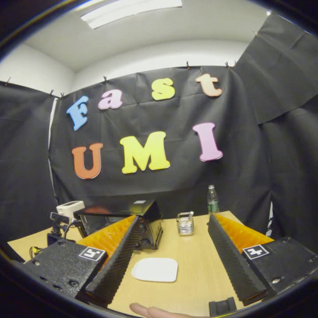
(1) Depth reading at the spot at <289, 167>, in centimeters?
Solution: 56.0
(2) Checking: how far is the spot at <151, 167> from my camera right now, in centimeters?
Solution: 99.7
(3) Need depth of the spot at <190, 114> from the camera. Give it in centimeters.
Solution: 99.1
(4) Please report the distance between the lens and the spot at <237, 75>. Give it in centimeters.
Solution: 90.1
